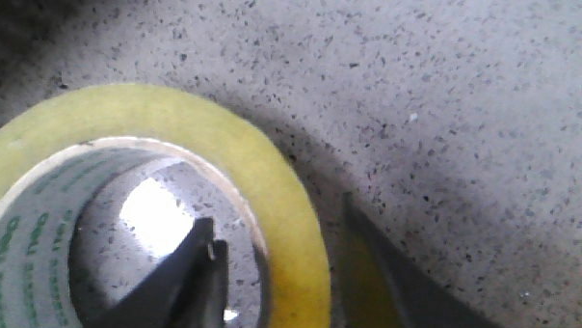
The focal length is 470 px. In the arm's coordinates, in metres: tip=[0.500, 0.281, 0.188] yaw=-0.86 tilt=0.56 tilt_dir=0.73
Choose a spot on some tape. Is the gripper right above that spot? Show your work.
Tape: at (33, 175)
Going straight down, the gripper lands at: (282, 248)
Gap right in the image ≈ -0.067 m
Gap up in the image ≈ 0.021 m
Image right, in the arm's axes = (cos(yaw), sin(yaw)) = (cos(-0.86), sin(-0.86)) = (0.652, -0.758)
Image up, in the arm's axes = (-sin(yaw), cos(yaw)) = (0.758, 0.652)
Move = gap right × image right + gap up × image up = -0.067 × (0.652, -0.758) + 0.021 × (0.758, 0.652) = (-0.028, 0.064) m
Target = tip + move = (0.500, 0.281) + (-0.028, 0.064) = (0.472, 0.345) m
Length of the move = √((-0.028)² + 0.064²) = 0.070 m
Lined up (within 0.02 m)? 0.070 ≥ 0.02, so no
